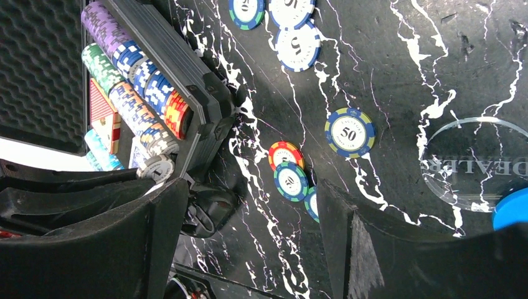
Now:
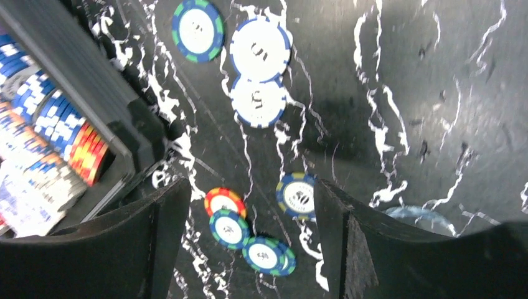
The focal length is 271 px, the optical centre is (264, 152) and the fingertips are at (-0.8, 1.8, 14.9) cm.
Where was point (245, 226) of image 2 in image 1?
[302, 175]
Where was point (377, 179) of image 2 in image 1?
[420, 96]
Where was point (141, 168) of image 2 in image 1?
[210, 120]
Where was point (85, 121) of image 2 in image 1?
[174, 89]
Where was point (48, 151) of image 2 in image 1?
[155, 121]
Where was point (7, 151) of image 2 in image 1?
[132, 122]
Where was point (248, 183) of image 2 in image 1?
[302, 131]
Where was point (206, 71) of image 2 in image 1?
[256, 36]
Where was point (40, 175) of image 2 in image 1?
[150, 138]
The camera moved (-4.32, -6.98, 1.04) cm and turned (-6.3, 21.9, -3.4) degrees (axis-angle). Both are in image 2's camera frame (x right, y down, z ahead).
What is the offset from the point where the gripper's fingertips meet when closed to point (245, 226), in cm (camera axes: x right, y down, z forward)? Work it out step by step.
Same point in image 1: (302, 175)
Lens distortion: small
With the camera's turn undone = (302, 175) rotated by (6.3, -21.9, 3.4) degrees = (196, 144)
Shift in y = 144 - 226 = -82 px
Pixels from centre = 144 - 152 = -8 px
Depth = (focal length * move down - pixels from centre * move ahead) / shift = (271 * (-6.98) - (-8) * 1.04) / (-82) = (-1891.58 - (-8.32)) / (-82) = -1883.26 / (-82) = 23.0 cm
Right of the camera = (x - centre x) * depth / focal length = (245 - 264) * 23.0 / 271 = -1.6 cm
Down from the camera = (y - centre y) * depth / focal length = (226 - 152) * 23.0 / 271 = 6.3 cm
Offset = (right, down, depth) - fingertips = (-1.6, 6.3, 23.0) - (-0.8, 1.8, 14.9) = (-0.8, 4.5, 8.1) cm
Between the fingers? no
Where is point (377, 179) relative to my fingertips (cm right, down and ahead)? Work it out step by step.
Same point in image 1: (420, 96)
Lens distortion: small
With the camera's turn undone = (420, 96) rotated by (6.3, -21.9, 3.4) degrees = (308, 79)
Shift in y = 79 - 179 = -100 px
Pixels from centre = 79 - 152 = -73 px
Depth = (focal length * move down - pixels from centre * move ahead) / shift = (271 * (-6.98) - (-73) * 1.04) / (-100) = (-1891.58 - (-75.92)) / (-100) = -1815.66 / (-100) = 18.2 cm
Right of the camera = (x - centre x) * depth / focal length = (377 - 264) * 18.2 / 271 = 7.6 cm
Down from the camera = (y - centre y) * depth / focal length = (179 - 152) * 18.2 / 271 = 1.8 cm
Offset = (right, down, depth) - fingertips = (7.6, 1.8, 18.2) - (-0.8, 1.8, 14.9) = (8.4, 0.0, 3.3) cm
Between the fingers? no
